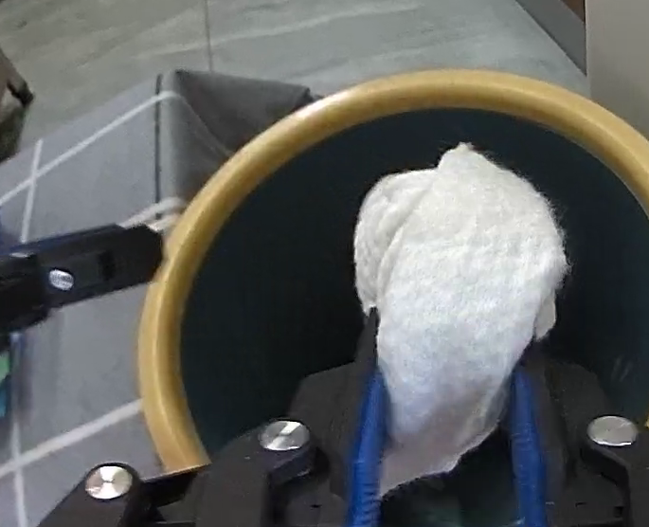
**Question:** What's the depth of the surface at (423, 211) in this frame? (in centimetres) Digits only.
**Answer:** 12.6

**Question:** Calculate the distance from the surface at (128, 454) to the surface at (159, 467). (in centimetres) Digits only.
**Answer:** 2.3

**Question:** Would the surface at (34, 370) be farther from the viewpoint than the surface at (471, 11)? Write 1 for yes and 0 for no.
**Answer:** 0

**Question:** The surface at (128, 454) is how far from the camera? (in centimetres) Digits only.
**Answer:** 28.4

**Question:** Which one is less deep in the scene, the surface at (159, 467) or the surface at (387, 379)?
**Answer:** surface at (387, 379)

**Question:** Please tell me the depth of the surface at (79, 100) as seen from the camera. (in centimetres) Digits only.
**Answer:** 95.4

